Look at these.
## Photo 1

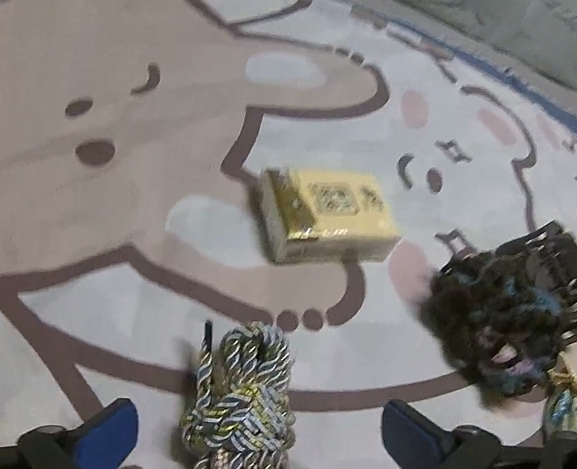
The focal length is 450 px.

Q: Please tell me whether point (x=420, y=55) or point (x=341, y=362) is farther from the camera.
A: point (x=420, y=55)
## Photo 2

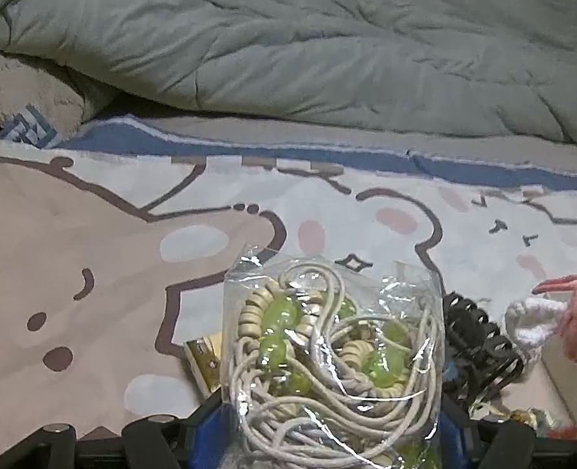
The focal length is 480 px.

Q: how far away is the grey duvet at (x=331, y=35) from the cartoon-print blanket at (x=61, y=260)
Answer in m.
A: 0.572 metres
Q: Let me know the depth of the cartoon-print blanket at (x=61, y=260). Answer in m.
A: 0.411 metres
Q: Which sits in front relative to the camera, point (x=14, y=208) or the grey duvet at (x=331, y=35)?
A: point (x=14, y=208)
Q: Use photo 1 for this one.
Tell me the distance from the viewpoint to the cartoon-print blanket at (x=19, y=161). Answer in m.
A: 0.231 metres
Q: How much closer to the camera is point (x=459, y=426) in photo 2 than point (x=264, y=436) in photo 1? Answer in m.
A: 0.052 metres
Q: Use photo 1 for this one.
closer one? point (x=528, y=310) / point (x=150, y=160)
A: point (x=528, y=310)
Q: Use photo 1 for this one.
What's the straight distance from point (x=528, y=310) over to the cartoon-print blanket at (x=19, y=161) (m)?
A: 0.303 metres
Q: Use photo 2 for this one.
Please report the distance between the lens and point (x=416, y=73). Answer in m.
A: 0.747 metres
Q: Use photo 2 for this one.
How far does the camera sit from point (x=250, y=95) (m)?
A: 0.679 metres
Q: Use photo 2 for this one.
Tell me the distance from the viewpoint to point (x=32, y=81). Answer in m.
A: 0.552 metres
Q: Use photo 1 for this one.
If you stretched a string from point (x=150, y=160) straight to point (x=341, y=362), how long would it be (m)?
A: 0.161 metres
